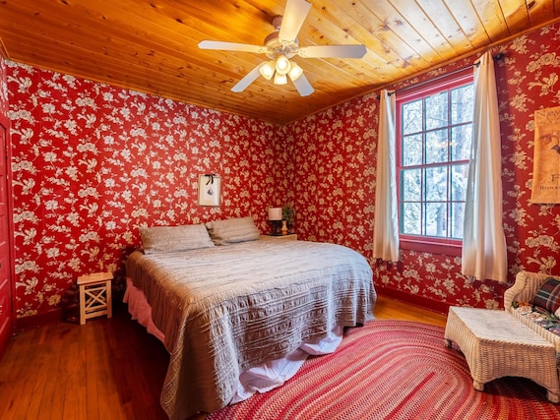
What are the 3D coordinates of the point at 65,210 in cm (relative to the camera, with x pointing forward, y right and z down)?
(255, -212, 1)

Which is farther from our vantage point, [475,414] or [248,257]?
[248,257]

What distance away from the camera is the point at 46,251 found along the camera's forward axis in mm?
2460

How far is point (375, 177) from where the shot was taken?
10.4ft

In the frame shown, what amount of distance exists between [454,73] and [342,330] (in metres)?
2.59

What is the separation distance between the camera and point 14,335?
2211 mm

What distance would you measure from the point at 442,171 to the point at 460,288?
117 cm

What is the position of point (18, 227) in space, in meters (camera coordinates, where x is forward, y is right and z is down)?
(2.32, -2.37, 0.16)

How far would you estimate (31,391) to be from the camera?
1.57 meters

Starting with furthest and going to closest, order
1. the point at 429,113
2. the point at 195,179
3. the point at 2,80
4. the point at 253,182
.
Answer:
the point at 253,182 > the point at 195,179 > the point at 429,113 > the point at 2,80

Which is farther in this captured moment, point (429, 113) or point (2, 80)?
point (429, 113)

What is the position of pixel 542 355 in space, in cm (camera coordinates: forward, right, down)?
(153, 146, 81)

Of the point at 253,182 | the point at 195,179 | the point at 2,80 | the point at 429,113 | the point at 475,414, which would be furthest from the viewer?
the point at 253,182

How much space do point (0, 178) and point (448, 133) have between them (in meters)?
4.01

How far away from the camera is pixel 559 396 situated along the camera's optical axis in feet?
5.02

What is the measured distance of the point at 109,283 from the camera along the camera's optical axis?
8.53 feet

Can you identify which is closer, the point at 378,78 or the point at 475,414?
the point at 475,414

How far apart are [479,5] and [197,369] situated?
2.89m

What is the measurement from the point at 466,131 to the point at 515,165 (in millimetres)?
533

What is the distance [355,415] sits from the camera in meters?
1.45

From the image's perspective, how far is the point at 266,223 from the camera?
4.20 m

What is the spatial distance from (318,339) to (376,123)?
247 centimetres

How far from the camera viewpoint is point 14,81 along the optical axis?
2.29 m
